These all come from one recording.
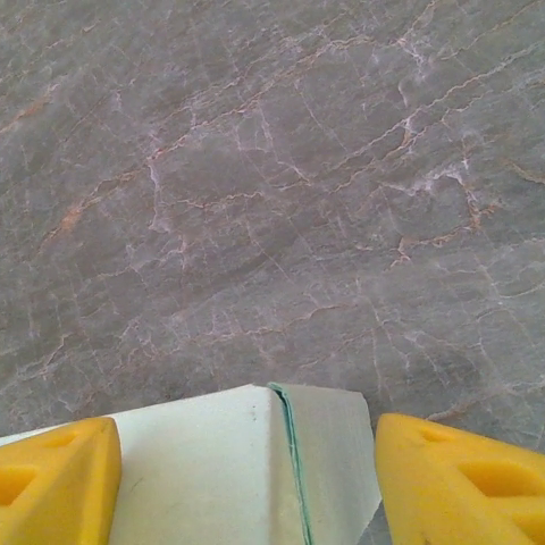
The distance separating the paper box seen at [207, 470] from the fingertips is 1.1 cm.
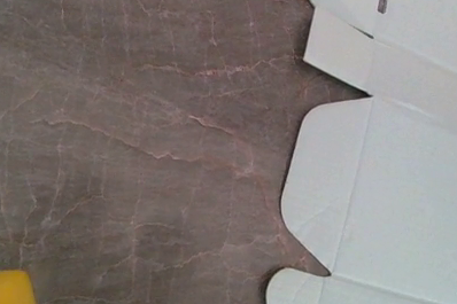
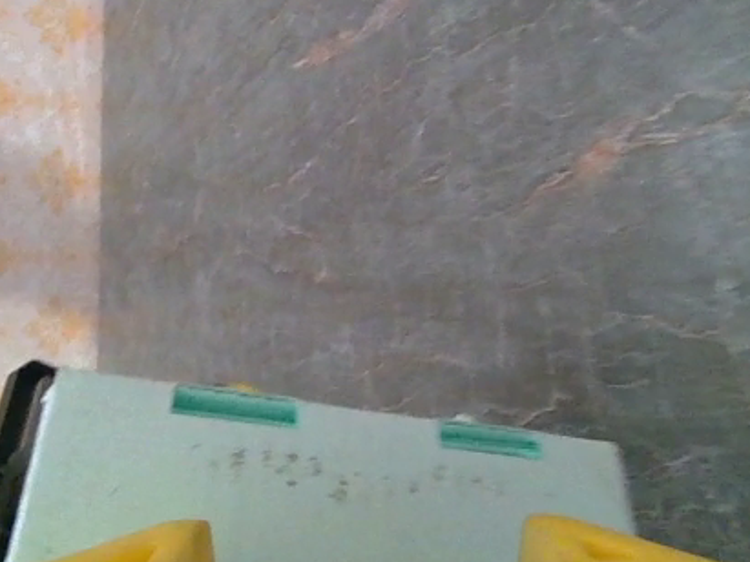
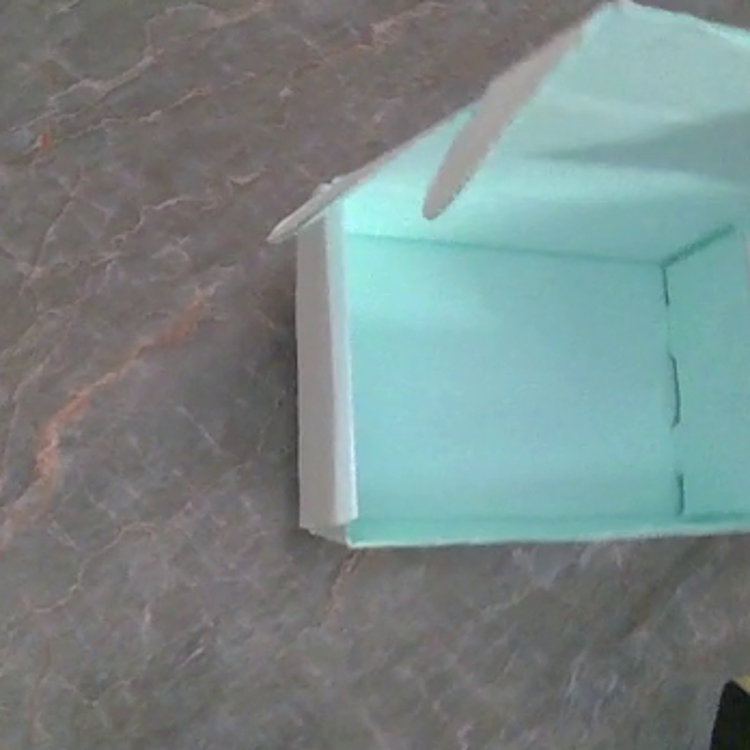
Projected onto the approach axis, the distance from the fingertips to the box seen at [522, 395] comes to 21.2 cm.
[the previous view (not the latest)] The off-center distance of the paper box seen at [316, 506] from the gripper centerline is 0.7 cm to the left.
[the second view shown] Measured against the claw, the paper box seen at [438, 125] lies right.
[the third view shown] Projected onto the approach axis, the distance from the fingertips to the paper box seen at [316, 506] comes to 1.3 cm.
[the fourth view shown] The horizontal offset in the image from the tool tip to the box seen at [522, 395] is 6.2 cm to the right.
